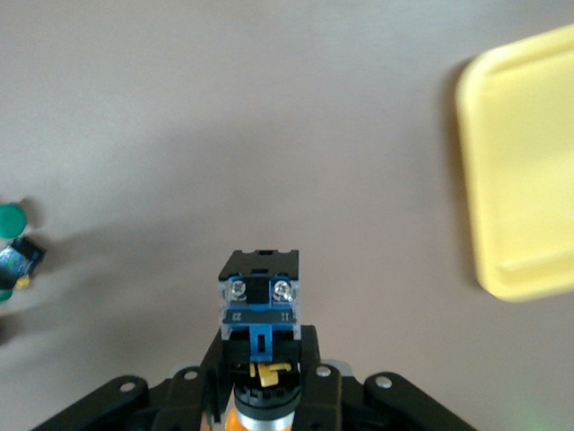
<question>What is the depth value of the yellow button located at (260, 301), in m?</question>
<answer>0.13 m.</answer>
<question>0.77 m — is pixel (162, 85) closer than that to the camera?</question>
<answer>Yes.</answer>
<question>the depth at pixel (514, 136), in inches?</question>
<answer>14 in.</answer>
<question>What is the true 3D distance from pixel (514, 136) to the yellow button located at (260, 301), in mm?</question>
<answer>346 mm.</answer>
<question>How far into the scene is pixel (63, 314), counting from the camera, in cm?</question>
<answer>44 cm.</answer>
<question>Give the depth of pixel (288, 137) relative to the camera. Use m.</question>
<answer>0.36 m.</answer>
